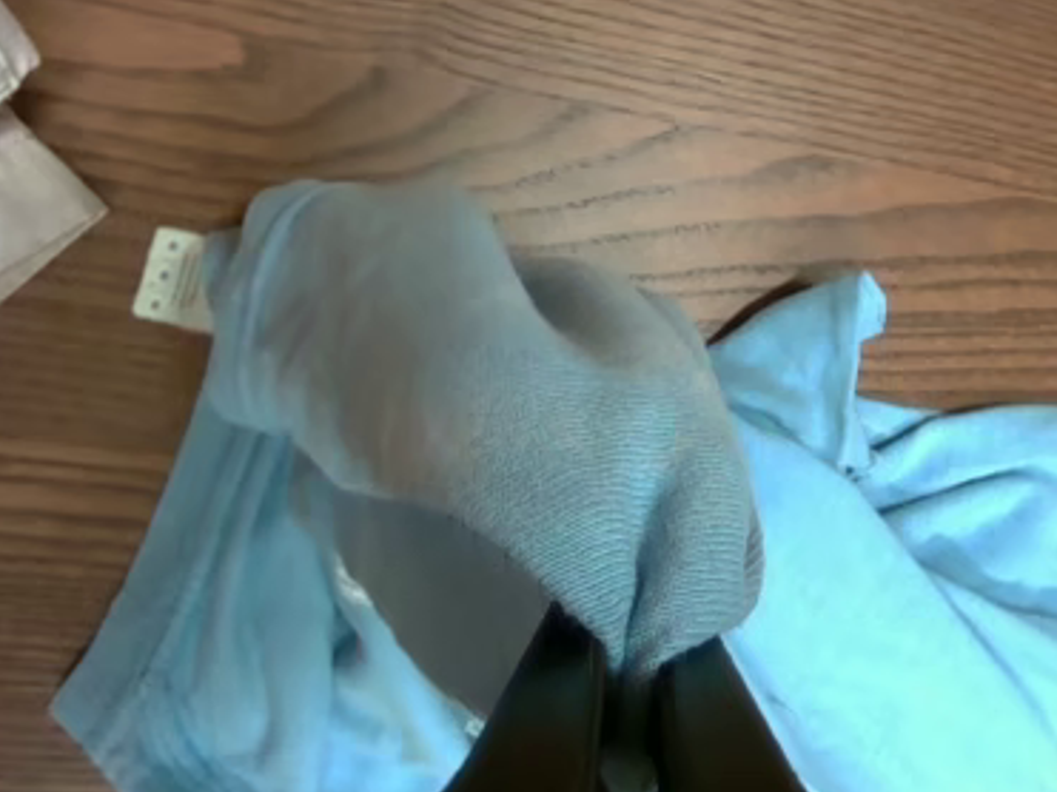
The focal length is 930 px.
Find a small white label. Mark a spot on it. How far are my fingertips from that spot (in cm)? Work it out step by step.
Where the fingertips would meet: at (624, 641), depth ≈ 9.5 cm
Small white label: at (169, 294), depth ≈ 26.2 cm
Ahead = object depth - fingertip depth = 26.2 - 9.5 = 16.7 cm
Right of the fingertips ≈ -13.1 cm
Down from the fingertips ≈ -3.9 cm
Distance = sqrt(ahead^2 + right^2 + down^2) = sqrt(16.7^2 + (-13.1)^2 + (-3.9)^2) = 21.6 cm
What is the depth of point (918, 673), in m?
0.289
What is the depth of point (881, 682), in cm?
28.6
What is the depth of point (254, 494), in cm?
25.9
